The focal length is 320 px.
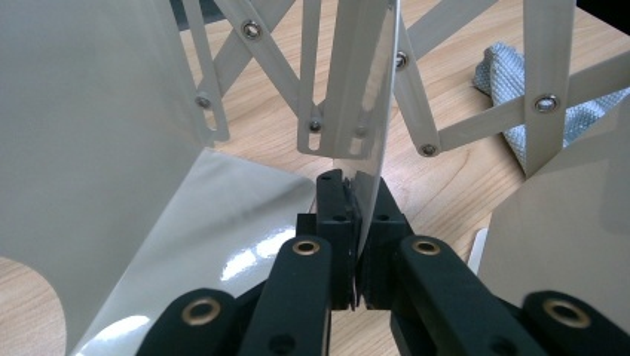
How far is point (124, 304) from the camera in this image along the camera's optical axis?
0.168 meters

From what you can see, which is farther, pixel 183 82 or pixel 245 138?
pixel 245 138

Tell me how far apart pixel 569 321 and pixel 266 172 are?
0.184m

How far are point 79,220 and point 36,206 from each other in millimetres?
21

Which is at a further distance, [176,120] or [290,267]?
[176,120]

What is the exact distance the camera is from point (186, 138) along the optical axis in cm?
20.6

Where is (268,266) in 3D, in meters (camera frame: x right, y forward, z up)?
(-0.027, 0.185, -0.050)

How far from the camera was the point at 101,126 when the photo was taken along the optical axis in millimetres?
141

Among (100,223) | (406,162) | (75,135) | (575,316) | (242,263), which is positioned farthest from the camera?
(406,162)

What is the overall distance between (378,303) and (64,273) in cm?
14.4

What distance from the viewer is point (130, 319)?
0.165 meters

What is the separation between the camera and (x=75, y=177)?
0.458 feet

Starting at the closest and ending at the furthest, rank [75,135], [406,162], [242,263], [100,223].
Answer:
[75,135], [100,223], [242,263], [406,162]

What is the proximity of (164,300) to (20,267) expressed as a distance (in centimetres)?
8.2

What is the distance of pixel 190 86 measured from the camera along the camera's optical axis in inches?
7.63

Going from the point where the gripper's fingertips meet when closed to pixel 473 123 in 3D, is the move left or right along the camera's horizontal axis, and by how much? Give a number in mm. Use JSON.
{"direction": "right", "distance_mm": 60}

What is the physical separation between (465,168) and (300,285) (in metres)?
0.208

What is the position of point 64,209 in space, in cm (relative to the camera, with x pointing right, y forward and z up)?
(-10.8, 13.8, -1.4)

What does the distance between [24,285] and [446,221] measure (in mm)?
244

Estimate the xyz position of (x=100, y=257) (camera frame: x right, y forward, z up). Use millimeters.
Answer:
(-108, 161, -40)

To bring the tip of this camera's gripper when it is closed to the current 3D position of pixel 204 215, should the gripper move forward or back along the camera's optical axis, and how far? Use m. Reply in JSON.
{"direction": "forward", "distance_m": 0.085}

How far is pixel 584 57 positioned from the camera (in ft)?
1.053

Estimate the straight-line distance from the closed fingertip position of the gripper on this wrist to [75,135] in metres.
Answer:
0.117

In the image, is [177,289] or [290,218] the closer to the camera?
[177,289]

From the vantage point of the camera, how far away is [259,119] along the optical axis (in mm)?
244

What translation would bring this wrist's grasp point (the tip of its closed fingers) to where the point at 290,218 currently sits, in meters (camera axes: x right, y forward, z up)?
(-0.025, 0.089, -0.018)

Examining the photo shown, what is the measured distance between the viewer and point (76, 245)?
0.147 meters
